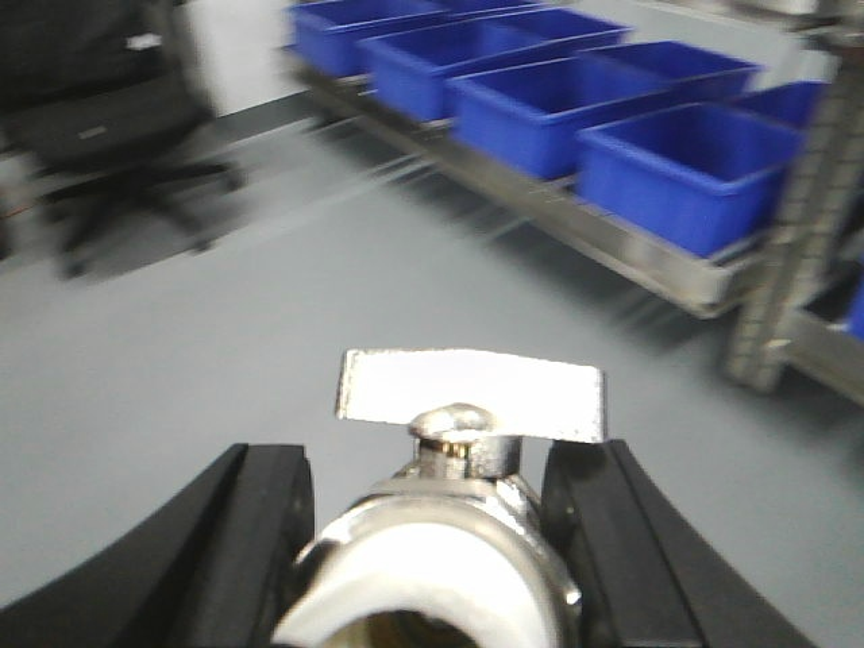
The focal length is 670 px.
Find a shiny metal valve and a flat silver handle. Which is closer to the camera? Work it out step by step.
Shiny metal valve: at (439, 539), depth ≈ 9.3 cm
Flat silver handle: at (466, 392), depth ≈ 11.4 cm
Depths: 9.3 < 11.4
Closer: shiny metal valve
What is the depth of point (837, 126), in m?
1.102
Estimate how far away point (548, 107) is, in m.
1.914
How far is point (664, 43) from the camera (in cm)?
187.3
